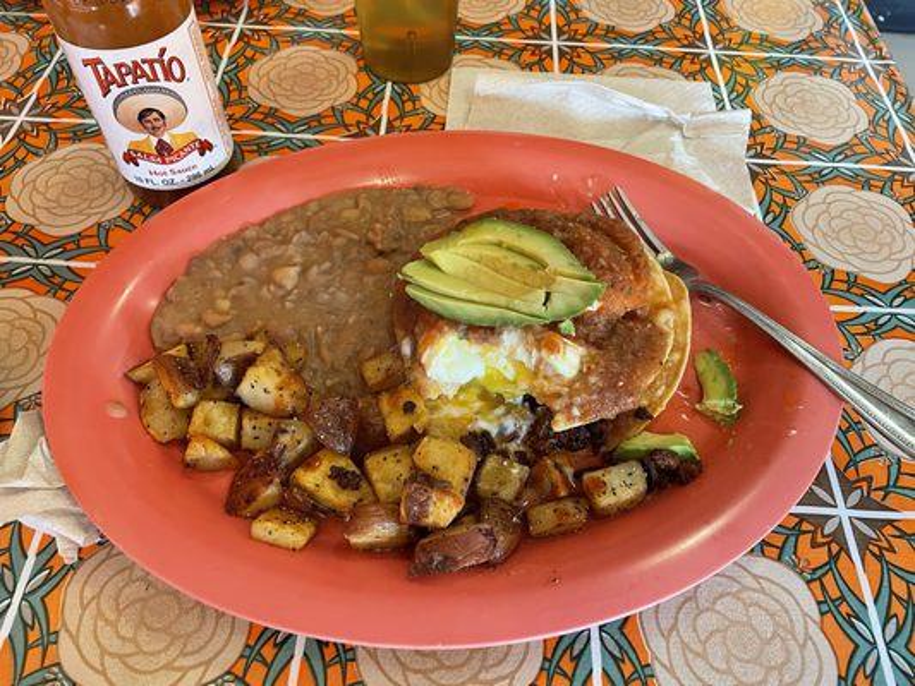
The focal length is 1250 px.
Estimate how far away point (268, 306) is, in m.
0.548
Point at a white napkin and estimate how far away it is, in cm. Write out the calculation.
Pixel: (615, 119)
Endpoints: (454, 84), (745, 146)
Span in pixels = √((745 - 454)² + (146 - 84)²) = 298 px
Physical span ≈ 15.6 cm
Depth = focal length · physical span / span in pixels = 1250 · 15.6 / 298 = 65.4 cm
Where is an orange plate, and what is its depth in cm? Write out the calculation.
Pixel: (539, 571)
Endpoints: (52, 434), (835, 400)
Span in pixels = √((835 - 52)² + (434 - 400)²) = 784 px
Physical span ≈ 30.5 cm
Depth = focal length · physical span / span in pixels = 1250 · 30.5 / 784 = 48.6 cm
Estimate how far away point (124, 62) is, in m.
0.531
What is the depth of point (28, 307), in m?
0.580
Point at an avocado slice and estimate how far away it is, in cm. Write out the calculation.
Pixel: (515, 244)
Endpoints: (426, 244), (593, 275)
Span in pixels = √((593 - 426)² + (275 - 244)²) = 170 px
Physical span ≈ 7.0 cm
Depth = focal length · physical span / span in pixels = 1250 · 7.0 / 170 = 51.5 cm
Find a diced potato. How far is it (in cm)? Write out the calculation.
Pixel: (333, 482)
Endpoints: (299, 467), (371, 501)
Span in pixels = √((371 - 299)² + (501 - 467)²) = 80 px
Physical span ≈ 3.1 cm
Depth = focal length · physical span / span in pixels = 1250 · 3.1 / 80 = 48.4 cm
